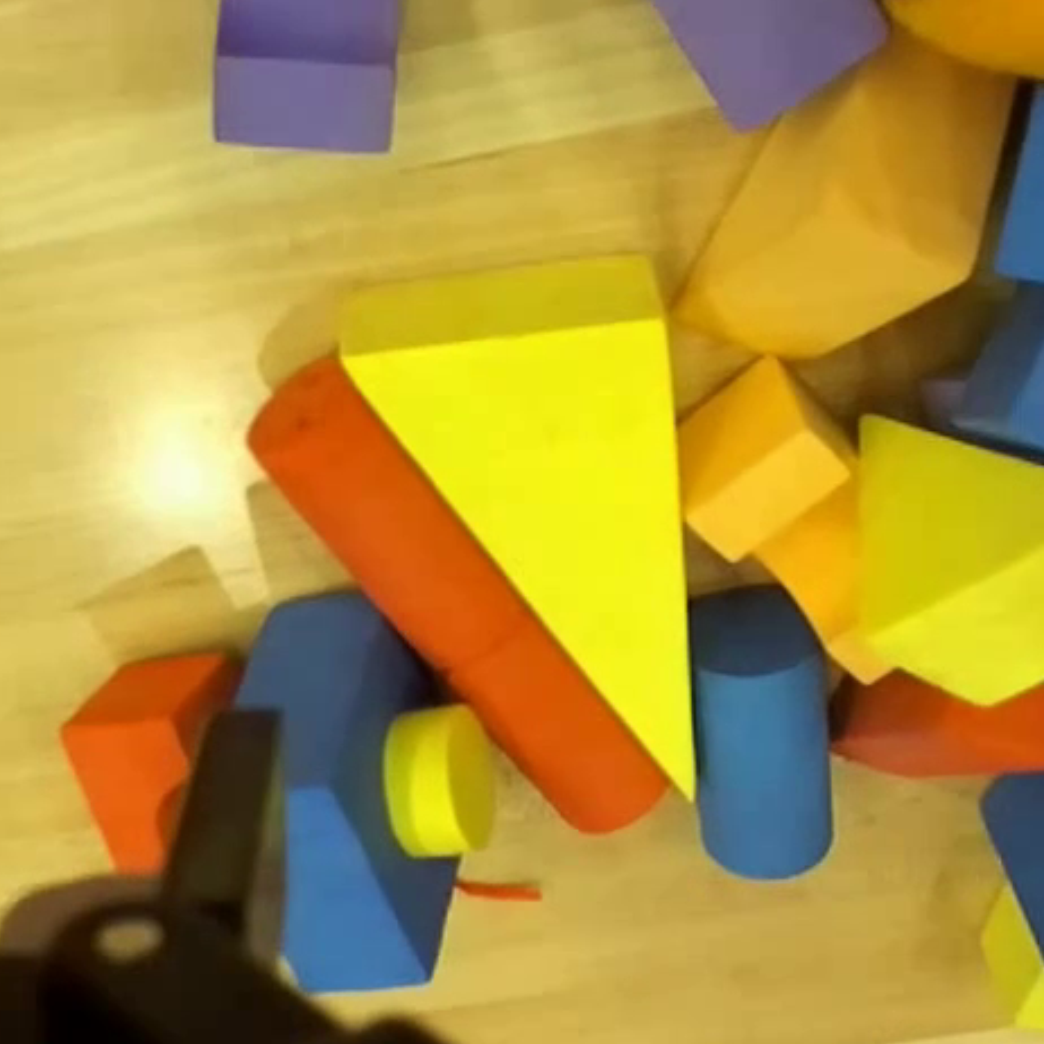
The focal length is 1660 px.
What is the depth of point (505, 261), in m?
0.40
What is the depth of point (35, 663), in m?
0.47
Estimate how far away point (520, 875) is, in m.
0.53
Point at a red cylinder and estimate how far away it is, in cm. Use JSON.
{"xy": [466, 615], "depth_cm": 41.7}
